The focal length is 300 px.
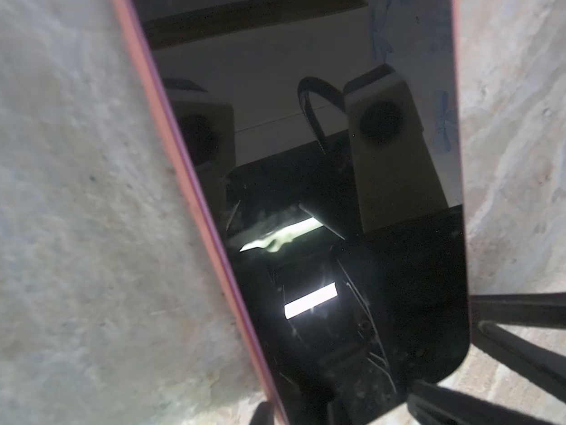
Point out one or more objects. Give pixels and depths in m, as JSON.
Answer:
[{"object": "pink phone case", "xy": [182, 161], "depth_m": 0.069}]

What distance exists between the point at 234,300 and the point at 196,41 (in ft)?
0.185

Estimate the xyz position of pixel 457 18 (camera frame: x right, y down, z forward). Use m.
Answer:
(0.052, -0.053, 0.092)

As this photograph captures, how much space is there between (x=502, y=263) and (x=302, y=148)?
10.8cm

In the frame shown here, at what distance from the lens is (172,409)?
3.62 inches

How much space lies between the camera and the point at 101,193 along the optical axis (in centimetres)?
7.4

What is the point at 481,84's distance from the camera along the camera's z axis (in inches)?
3.93

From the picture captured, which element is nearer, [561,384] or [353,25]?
[353,25]

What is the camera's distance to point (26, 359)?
76mm

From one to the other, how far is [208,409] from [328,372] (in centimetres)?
4.2

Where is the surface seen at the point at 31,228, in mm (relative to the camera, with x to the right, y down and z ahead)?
(-56, 4, 71)

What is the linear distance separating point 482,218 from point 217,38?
4.29 inches

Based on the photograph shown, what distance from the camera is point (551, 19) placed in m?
0.102

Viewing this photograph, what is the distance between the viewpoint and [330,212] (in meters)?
0.082

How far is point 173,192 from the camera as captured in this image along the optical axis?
0.257 feet

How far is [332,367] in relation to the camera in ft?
0.289

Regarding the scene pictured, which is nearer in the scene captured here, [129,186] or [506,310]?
[129,186]

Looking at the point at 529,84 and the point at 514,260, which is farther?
the point at 514,260
